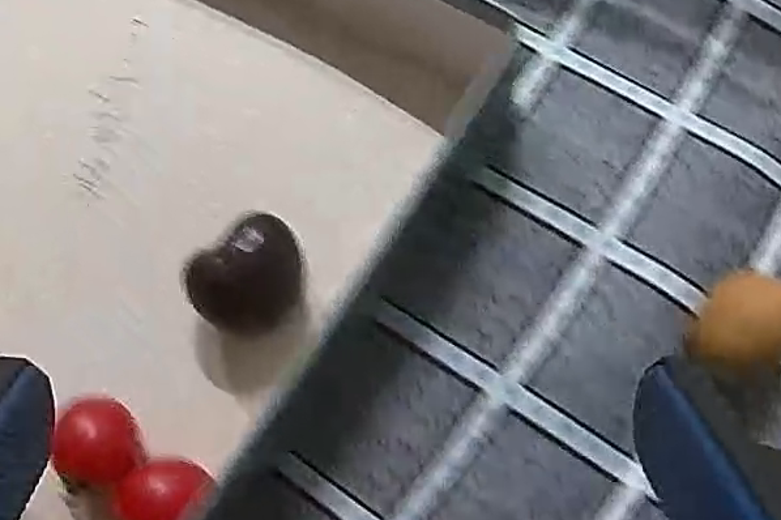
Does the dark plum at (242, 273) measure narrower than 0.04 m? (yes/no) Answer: Yes.
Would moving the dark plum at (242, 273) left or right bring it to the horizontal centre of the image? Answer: right
